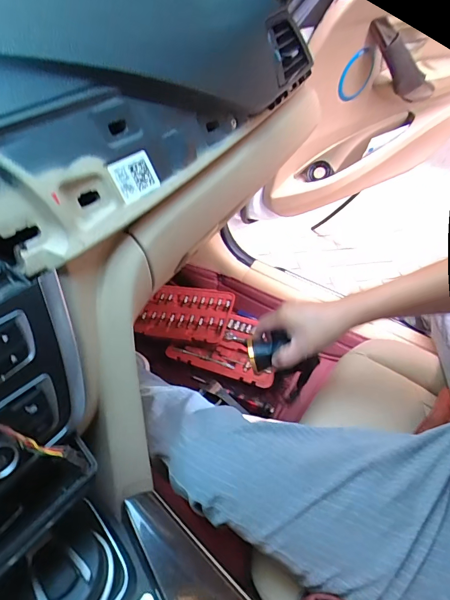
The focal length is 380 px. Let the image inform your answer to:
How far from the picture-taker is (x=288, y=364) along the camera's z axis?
1.647 feet

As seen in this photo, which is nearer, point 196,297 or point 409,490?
point 409,490

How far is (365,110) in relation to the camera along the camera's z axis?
3.706 feet

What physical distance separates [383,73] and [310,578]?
3.983 ft

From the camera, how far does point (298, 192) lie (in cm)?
105.2

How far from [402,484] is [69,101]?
473 mm

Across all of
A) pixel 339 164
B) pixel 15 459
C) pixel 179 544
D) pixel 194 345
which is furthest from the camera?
pixel 339 164

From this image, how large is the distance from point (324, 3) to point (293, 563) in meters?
0.999

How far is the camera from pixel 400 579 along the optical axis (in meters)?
0.349

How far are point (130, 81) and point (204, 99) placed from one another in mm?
80

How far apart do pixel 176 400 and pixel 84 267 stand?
30.2cm

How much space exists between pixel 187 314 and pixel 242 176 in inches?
20.91

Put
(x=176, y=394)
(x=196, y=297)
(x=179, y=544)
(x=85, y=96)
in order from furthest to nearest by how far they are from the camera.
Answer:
(x=196, y=297)
(x=176, y=394)
(x=179, y=544)
(x=85, y=96)

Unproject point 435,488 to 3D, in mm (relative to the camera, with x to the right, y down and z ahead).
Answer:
(226, 202, 406)

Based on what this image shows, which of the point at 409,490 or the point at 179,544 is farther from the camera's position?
the point at 409,490

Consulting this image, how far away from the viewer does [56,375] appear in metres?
0.266

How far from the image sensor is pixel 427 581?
1.159 ft

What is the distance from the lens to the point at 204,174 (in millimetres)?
375

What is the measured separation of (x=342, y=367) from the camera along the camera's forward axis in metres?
0.658

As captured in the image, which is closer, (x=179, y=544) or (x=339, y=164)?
(x=179, y=544)

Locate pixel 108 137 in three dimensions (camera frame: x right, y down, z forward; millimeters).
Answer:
(-93, -130, 303)

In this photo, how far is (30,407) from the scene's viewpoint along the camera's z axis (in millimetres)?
251

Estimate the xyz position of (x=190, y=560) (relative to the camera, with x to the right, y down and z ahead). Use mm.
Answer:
(-32, 239, 347)
